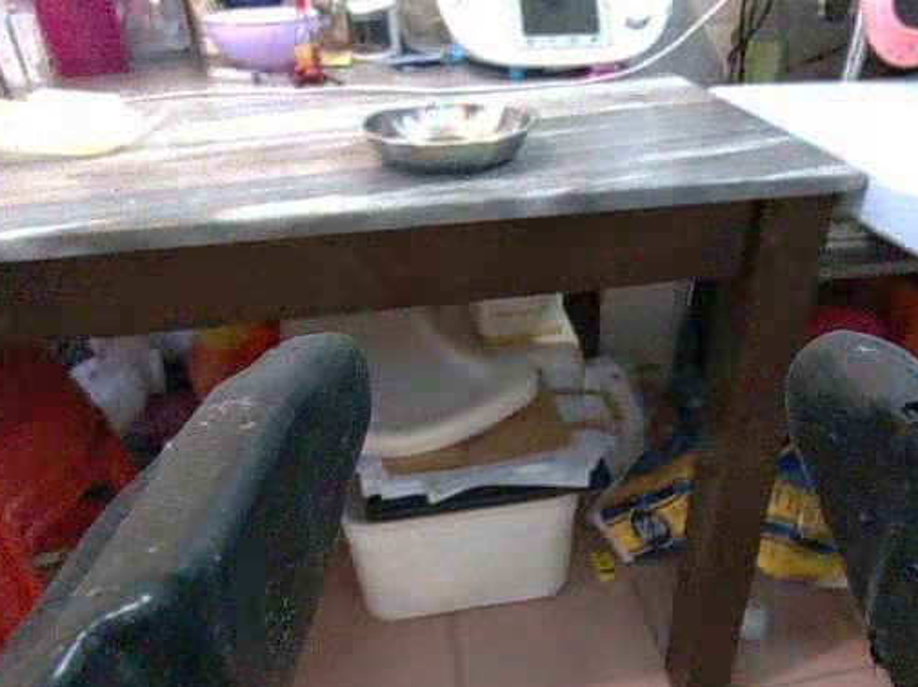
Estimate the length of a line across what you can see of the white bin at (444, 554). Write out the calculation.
True size ≈ 29.0 cm
Opposite edges: (351, 550), (567, 561)
Apparent size = √((567 − 351)² + (561 − 550)²) = 216 px
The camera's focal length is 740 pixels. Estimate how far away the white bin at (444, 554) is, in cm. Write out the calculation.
Depth = focal length × true size / apparent size = 740 × 29.0 / 216 = 99.4 cm
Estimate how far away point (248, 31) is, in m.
0.828
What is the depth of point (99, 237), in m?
0.439
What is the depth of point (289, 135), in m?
0.614
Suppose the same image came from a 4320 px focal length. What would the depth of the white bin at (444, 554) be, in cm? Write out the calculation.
Depth = focal length × true size / apparent size = 4320 × 29.0 / 216 = 580.0 cm
